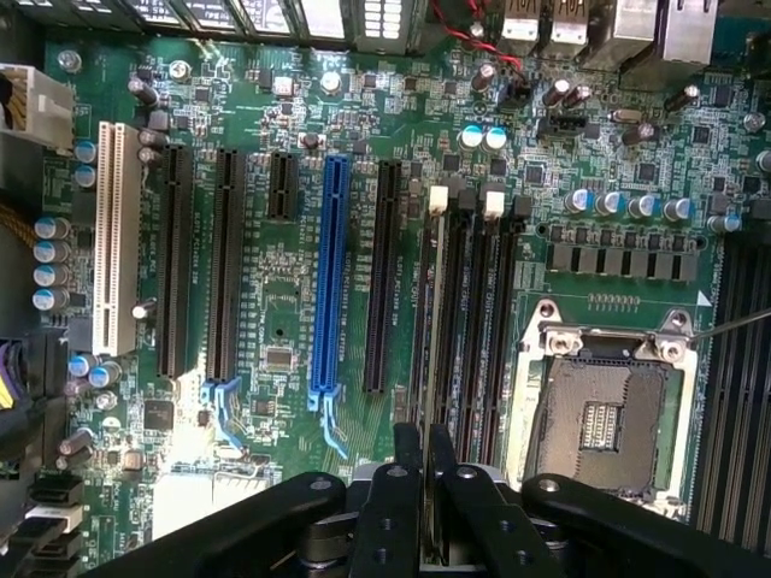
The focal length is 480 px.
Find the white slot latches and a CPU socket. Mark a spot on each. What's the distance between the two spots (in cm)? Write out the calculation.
White slot latches: pixel (436, 199), depth ≈ 17.1 cm
CPU socket: pixel (600, 420), depth ≈ 19.6 cm
Offset across the image ≈ 11.2 cm
Depth offset = 19.6 - 17.1 = 2.5 cm
Distance = √(offset across the image² + depth offset²) = √(11.2² + 2.5²) = 11.5 cm
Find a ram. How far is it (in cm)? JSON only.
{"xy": [431, 312], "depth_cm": 18.8}
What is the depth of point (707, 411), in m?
0.198
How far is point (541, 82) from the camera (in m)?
0.185
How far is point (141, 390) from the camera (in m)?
0.191
